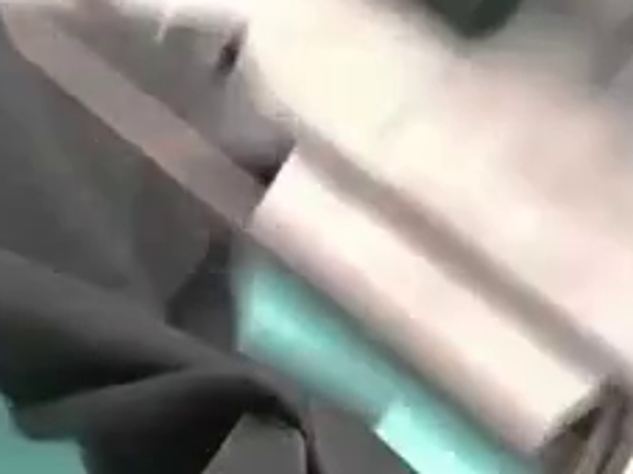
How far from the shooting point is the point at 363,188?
226.5 cm

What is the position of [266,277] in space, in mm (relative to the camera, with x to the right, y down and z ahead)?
(-29, 23, 500)

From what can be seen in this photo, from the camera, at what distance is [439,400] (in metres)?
0.506

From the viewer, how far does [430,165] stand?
2476 mm

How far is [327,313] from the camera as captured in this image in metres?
0.506

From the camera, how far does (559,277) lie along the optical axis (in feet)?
8.014

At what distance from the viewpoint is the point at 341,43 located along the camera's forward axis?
2.652 metres

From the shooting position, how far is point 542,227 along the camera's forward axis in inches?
100.58

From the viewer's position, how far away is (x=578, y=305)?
2399 mm

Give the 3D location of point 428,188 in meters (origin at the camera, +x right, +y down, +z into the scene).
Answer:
(0.275, -0.122, 2.402)

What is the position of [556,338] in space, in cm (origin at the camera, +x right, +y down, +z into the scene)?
(56.4, 24.8, 226.0)

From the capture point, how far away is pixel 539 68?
3.160 m
